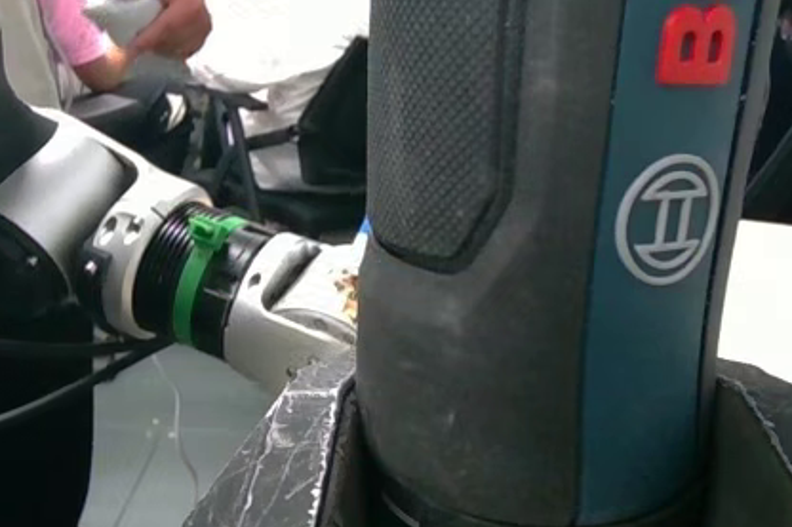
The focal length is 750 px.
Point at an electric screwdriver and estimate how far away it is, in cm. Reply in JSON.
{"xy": [572, 63], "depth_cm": 5.9}
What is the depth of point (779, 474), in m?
0.07
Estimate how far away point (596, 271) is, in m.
0.06
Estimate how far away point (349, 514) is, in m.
0.07
